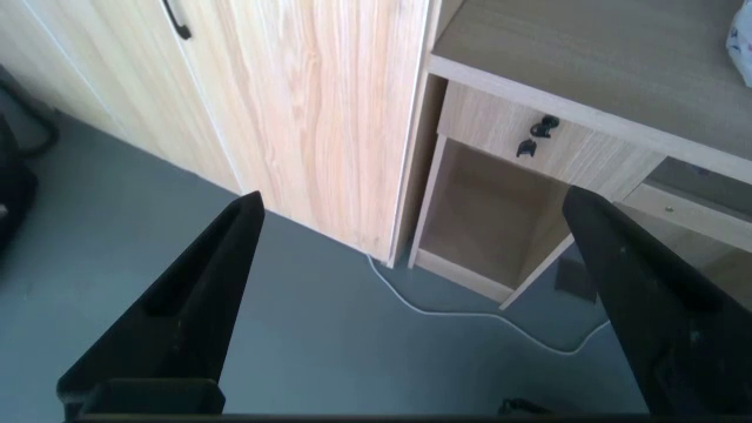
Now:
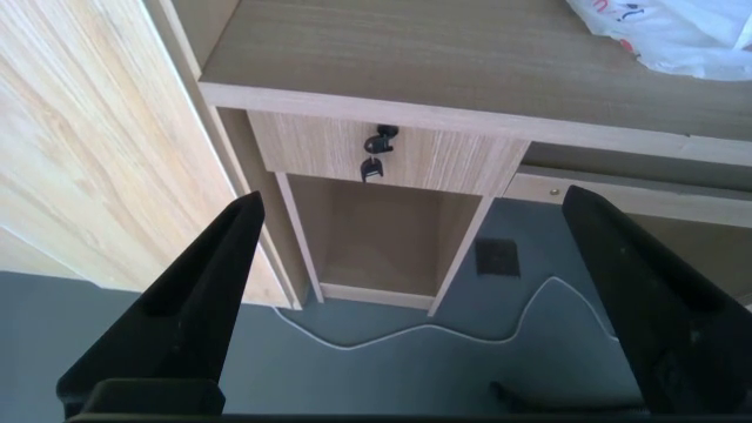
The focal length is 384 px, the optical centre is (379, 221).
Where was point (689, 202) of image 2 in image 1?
out of view
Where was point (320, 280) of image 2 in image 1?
[419, 245]
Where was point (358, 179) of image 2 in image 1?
[508, 156]
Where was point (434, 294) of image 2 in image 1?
[514, 287]
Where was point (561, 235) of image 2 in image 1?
hidden
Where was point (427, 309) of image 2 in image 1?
[500, 302]
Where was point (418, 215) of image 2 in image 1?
[517, 217]
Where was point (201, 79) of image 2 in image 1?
[432, 52]
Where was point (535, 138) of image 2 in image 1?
[671, 154]
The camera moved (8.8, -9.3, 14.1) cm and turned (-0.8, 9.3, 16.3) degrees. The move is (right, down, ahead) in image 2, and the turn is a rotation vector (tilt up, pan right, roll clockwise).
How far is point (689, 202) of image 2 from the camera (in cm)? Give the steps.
Same point in image 1: out of view, so can't triangulate
Depth ≈ 45.2 cm
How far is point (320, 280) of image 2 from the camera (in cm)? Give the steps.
Same point in image 1: (419, 245)
Lens distortion: small
Corrected for the turn = (419, 245) rotated by (0.8, -9.3, -16.3) degrees = (362, 236)
Parallax in y = 236 − 280 = -44 px
Pixels from centre = 236 − 221 = 15 px
Depth = (focal length × move down − pixels from centre × move ahead) / parallax = (384 × (-9.3) − 15 × 14.1) / (-44) = (-3571.2 − 211.5) / (-44) = -3782.7 / (-44) = 86.0 cm
